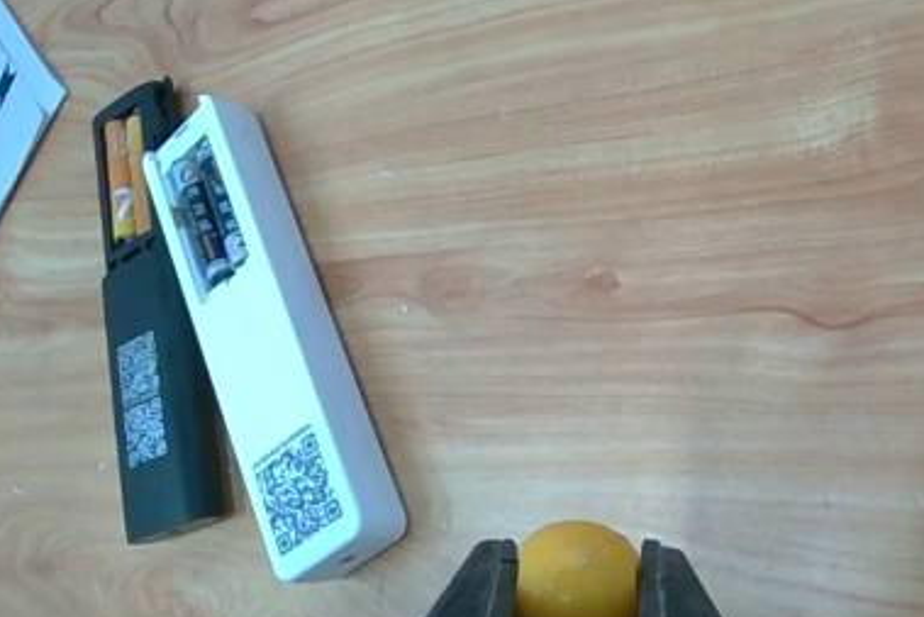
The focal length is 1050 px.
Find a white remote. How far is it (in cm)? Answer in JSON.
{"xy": [298, 427], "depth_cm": 28.1}
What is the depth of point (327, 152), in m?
0.314
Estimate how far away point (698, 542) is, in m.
0.240
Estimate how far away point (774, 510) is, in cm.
23.1
